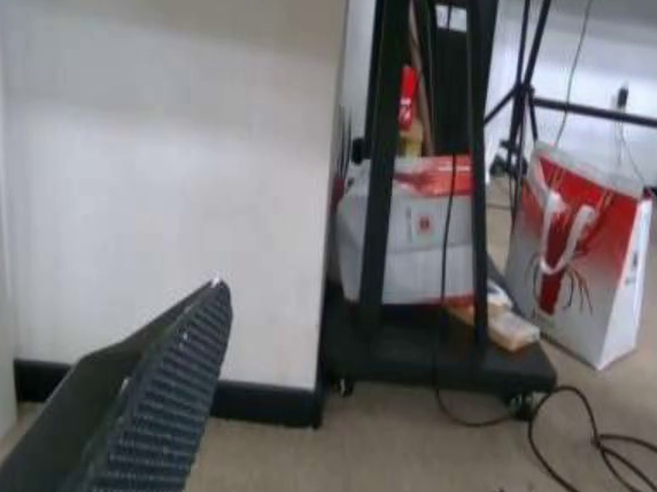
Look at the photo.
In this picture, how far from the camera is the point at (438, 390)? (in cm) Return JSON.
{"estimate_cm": 100.6}
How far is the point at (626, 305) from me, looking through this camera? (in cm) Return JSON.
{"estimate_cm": 112.5}
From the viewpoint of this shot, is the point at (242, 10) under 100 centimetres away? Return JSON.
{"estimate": true}
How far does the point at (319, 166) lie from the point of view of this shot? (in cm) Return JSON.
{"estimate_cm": 80.0}
